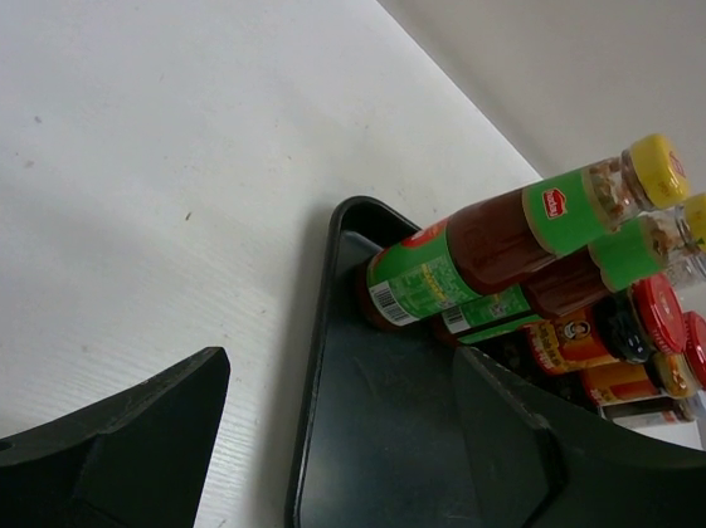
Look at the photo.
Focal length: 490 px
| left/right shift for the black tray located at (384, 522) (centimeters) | right by 2.2 |
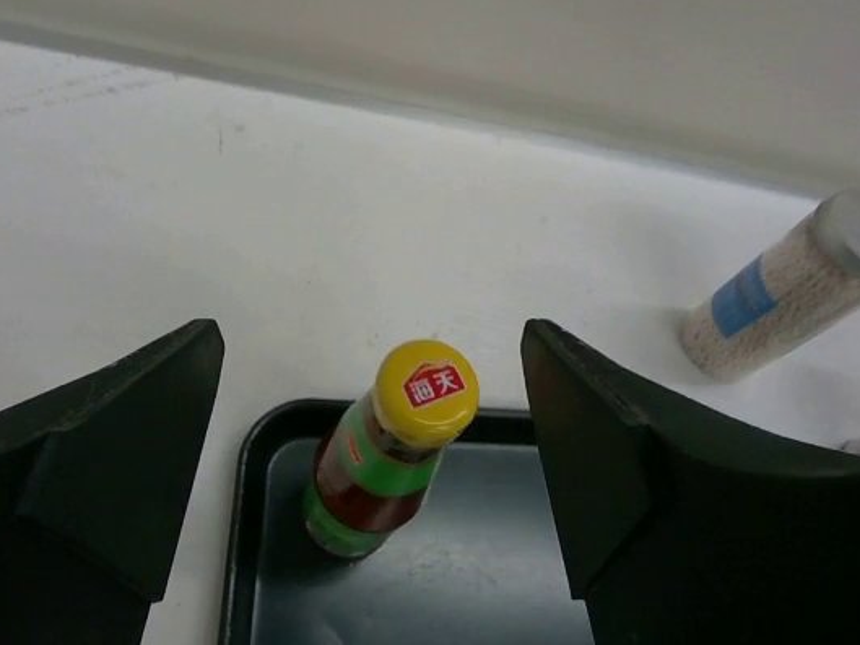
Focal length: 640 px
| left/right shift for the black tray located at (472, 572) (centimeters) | right by 5.1 |
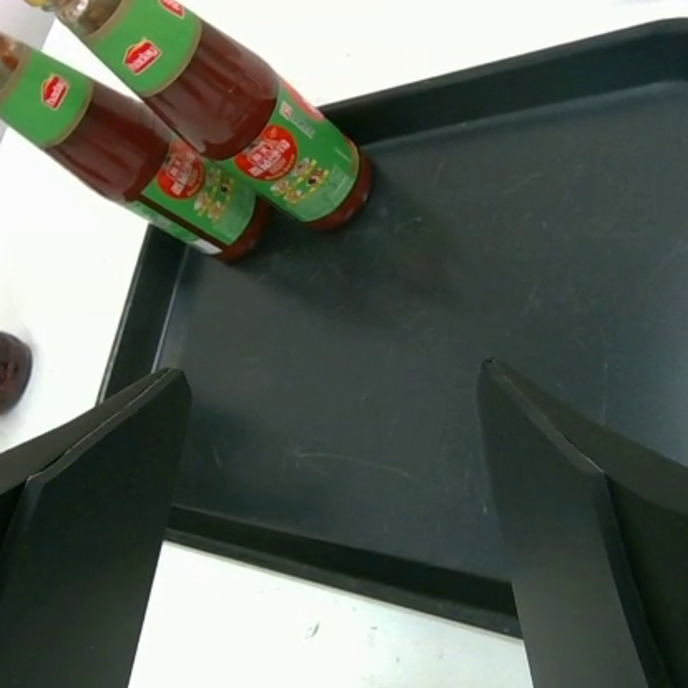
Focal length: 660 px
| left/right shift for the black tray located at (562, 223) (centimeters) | right by 9.7 |
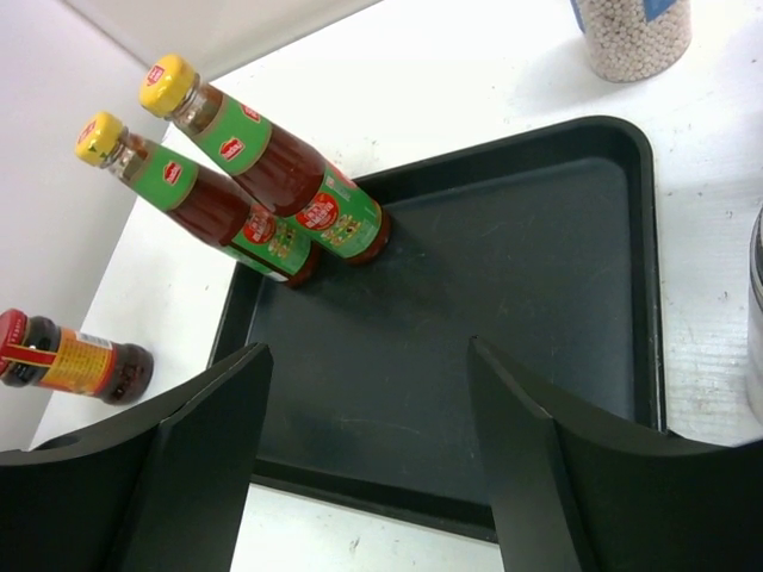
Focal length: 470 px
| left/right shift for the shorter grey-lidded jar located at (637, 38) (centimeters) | right by 15.5 |
